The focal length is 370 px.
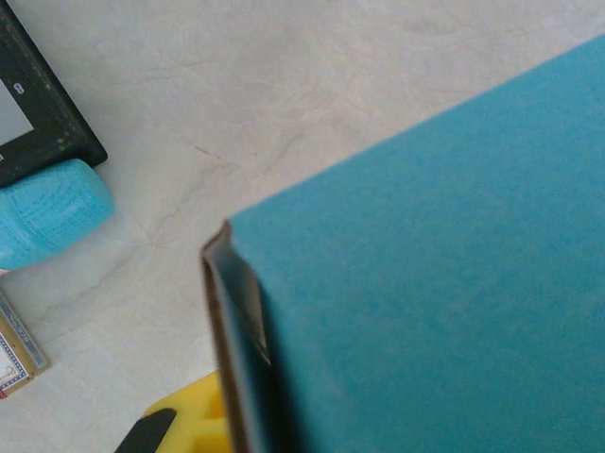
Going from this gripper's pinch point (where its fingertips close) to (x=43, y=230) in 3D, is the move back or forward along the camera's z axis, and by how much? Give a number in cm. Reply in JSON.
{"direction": "forward", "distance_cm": 9.3}

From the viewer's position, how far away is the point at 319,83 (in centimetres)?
26.2

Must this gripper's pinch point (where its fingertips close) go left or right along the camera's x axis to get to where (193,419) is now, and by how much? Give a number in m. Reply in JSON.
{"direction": "left", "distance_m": 0.018}

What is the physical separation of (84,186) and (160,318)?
0.093m

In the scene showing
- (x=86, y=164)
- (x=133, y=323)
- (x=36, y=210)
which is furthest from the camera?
(x=133, y=323)

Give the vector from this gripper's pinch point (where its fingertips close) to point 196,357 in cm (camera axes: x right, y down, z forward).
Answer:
(-6.5, 4.8, 14.4)

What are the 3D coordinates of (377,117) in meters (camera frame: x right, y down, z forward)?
(0.059, -0.081, 0.270)

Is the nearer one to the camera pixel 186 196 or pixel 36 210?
pixel 36 210

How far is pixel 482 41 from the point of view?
0.292 meters

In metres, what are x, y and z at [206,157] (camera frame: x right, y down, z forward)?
(-0.060, -0.046, 0.244)

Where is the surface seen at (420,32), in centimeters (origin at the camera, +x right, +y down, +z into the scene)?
(9.4, -14.9, 28.1)

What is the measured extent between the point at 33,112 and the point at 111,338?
0.441 ft

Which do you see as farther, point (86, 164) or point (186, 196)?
point (186, 196)

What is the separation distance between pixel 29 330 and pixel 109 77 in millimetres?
162

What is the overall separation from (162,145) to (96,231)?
0.221 ft

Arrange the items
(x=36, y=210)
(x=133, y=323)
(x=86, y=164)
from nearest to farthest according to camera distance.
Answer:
(x=36, y=210) → (x=86, y=164) → (x=133, y=323)

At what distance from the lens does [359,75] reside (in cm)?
26.9

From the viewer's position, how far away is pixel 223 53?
0.249 m

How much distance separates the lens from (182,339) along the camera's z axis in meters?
0.236

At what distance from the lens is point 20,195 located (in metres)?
0.182

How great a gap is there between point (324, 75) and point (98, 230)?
183 millimetres

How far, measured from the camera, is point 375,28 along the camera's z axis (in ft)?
0.897

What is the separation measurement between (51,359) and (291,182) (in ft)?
0.603

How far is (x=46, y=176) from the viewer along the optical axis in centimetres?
18.7

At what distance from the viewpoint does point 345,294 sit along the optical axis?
103mm

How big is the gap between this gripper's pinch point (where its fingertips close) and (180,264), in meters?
0.164
